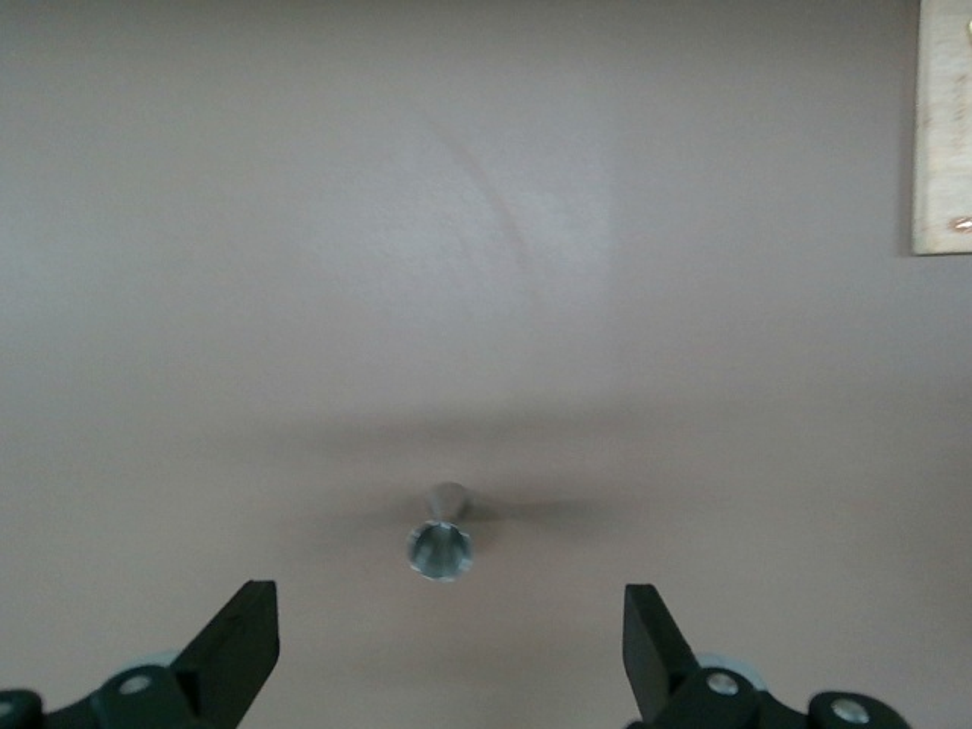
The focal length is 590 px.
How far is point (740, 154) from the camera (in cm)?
52.4
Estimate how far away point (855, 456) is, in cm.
56.1
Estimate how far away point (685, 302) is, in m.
0.541
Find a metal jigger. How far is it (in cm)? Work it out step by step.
Position in the image: (441, 547)
Opposite edges: (412, 532), (463, 532)
Size in the image = 463 - 412 = 51 px
True size ≈ 4.0 cm
Distance from the camera = focal length · true size / size in the image = 590 · 4.0 / 51 = 46.3 cm
